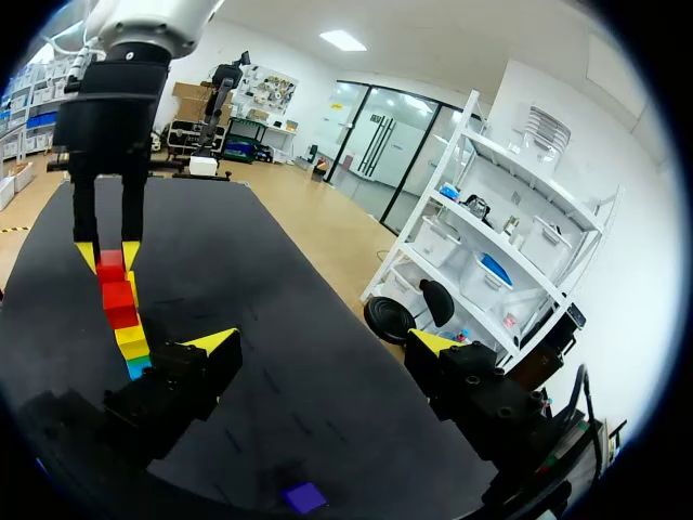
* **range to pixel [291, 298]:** 0.40 m
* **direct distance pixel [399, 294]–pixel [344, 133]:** 3.66 m
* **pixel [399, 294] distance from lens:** 1.51 m
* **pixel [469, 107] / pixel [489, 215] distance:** 0.82 m
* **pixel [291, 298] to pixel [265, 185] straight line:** 2.97 m
